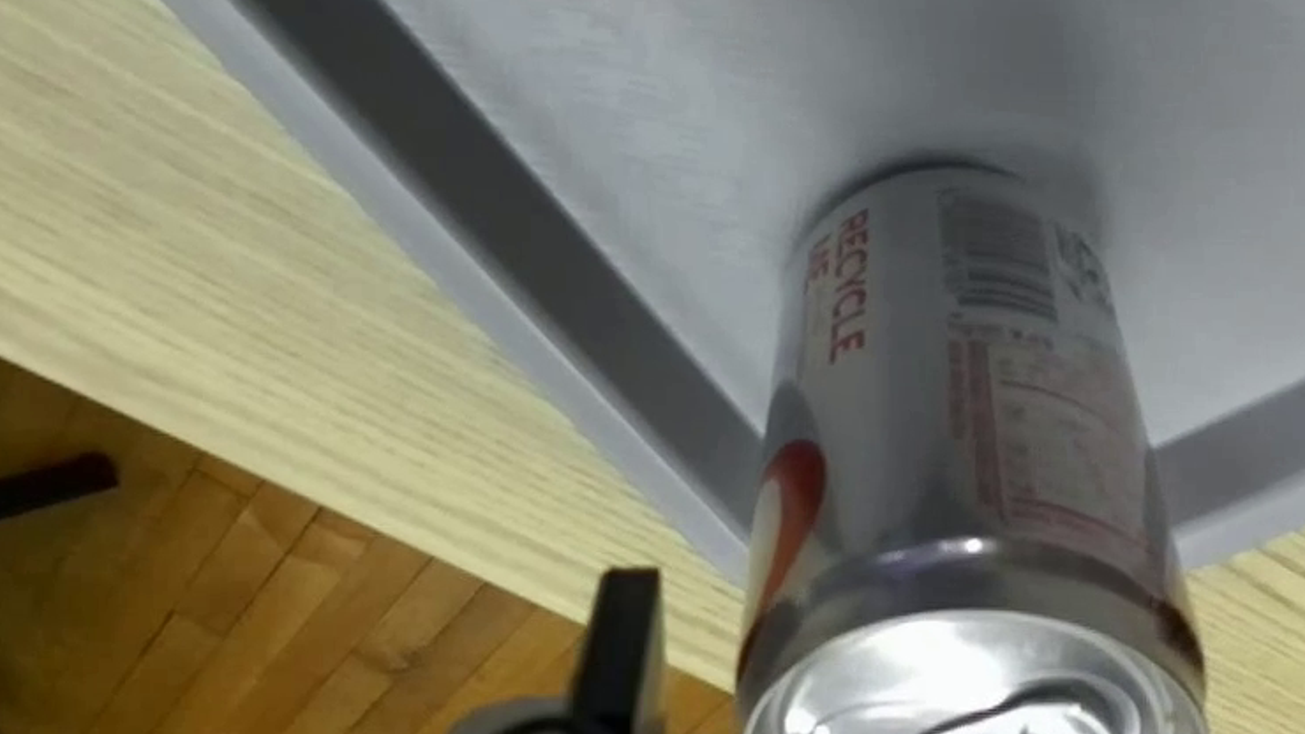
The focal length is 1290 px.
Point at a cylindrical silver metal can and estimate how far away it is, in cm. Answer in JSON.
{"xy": [972, 660], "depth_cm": 14.1}
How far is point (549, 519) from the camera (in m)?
0.274
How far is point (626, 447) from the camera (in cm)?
23.8
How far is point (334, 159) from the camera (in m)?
0.206
